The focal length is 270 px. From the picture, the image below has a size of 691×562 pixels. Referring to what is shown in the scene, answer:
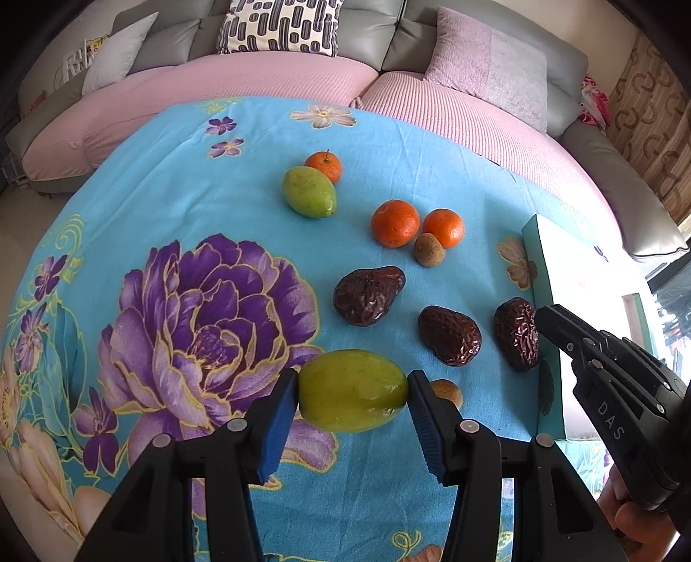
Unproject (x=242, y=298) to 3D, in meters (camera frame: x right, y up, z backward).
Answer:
(-0.071, 0.005, -0.163)

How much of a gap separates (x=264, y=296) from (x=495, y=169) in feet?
1.19

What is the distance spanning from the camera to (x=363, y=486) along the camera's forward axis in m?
0.13

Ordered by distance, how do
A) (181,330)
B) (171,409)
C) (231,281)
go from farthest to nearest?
(231,281) > (181,330) > (171,409)

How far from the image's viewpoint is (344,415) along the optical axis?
0.10 m

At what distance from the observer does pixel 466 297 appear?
20.0 centimetres

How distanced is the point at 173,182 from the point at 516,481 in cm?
32.3

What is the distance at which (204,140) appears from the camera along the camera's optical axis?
23.5cm

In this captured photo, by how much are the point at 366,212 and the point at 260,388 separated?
166mm

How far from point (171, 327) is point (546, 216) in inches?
17.66

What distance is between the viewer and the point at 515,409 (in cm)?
16.2

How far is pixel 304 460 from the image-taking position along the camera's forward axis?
0.13m

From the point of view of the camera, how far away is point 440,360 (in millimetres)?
162

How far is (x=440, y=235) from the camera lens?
205 mm

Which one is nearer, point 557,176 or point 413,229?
point 413,229

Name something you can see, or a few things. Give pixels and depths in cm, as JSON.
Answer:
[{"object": "green fruit", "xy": [352, 389], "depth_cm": 10.2}]

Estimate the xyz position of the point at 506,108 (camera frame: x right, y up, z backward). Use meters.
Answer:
(0.442, 0.556, -0.499)

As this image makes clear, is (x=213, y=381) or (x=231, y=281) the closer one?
(x=213, y=381)
